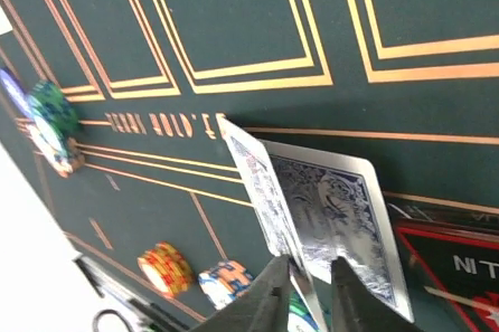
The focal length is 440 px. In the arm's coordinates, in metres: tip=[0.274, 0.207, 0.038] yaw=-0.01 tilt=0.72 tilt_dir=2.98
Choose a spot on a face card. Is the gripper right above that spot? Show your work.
Face card: at (331, 190)
Spot straight below the gripper: (339, 240)
Error right in the picture: about -0.004 m
Error up in the picture: about 0.022 m
Picture right, in the arm's axes = (cos(yaw), sin(yaw)) = (cos(-0.01), sin(-0.01)) = (1.000, -0.010)
Picture up, in the arm's axes = (-sin(yaw), cos(yaw)) = (0.010, 1.000)
Move = error right * picture right + error up * picture up = -0.004 * (1.000, -0.010) + 0.022 * (0.010, 1.000) = (-0.004, 0.022) m
Target = tip + move = (0.274, 0.207) + (-0.004, 0.022) = (0.270, 0.229) m
Length of the move = sqrt((-0.004)^2 + 0.022^2) = 0.022 m
Lined up (within 0.02 m)? 0.022 >= 0.02, so no
